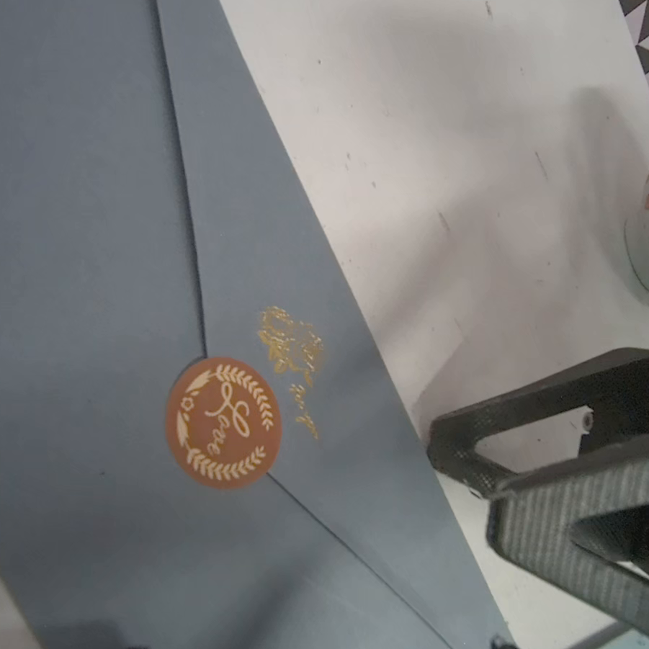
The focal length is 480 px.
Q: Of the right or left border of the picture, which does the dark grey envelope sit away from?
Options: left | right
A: right
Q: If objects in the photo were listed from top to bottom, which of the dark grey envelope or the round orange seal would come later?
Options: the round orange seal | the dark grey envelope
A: the round orange seal
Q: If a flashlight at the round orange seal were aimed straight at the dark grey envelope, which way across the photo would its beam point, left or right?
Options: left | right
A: left
